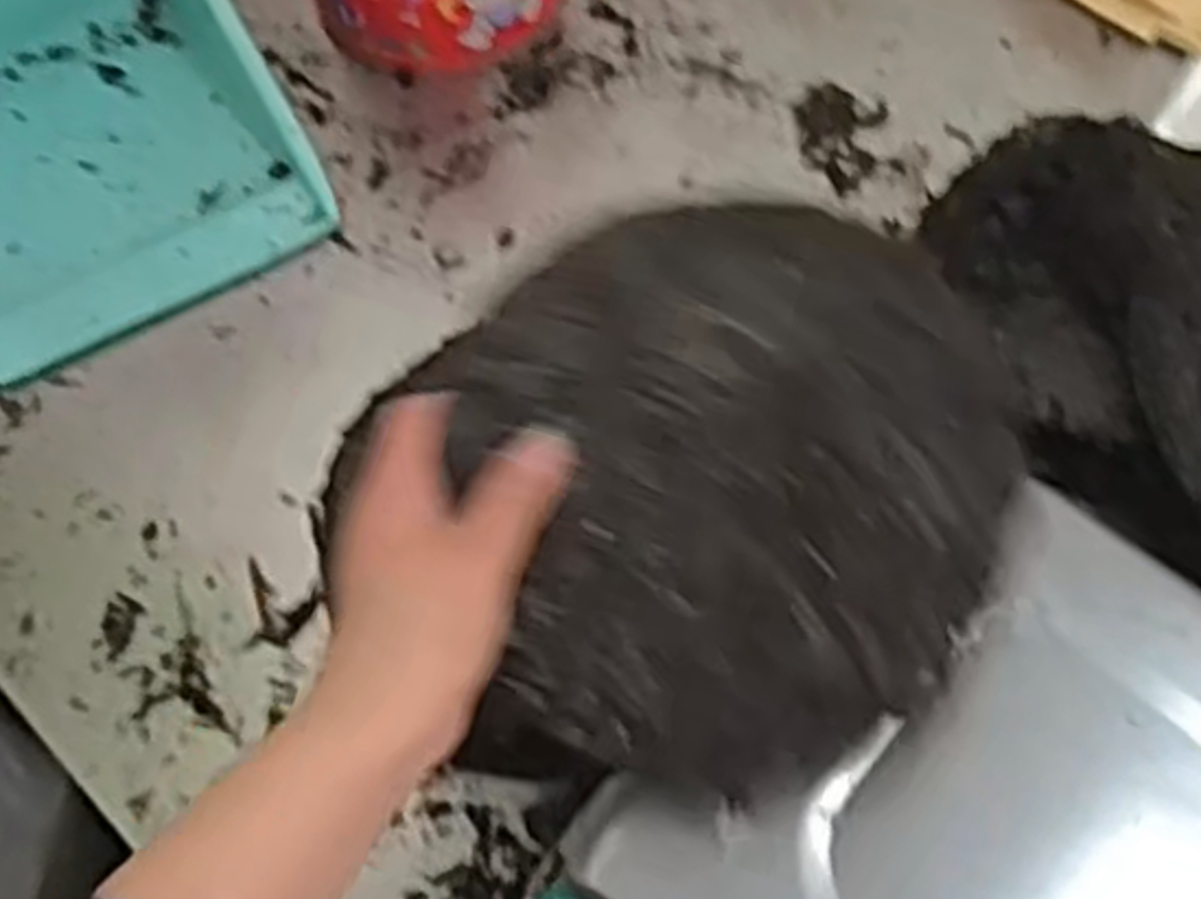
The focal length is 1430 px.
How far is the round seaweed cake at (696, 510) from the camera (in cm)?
48.9
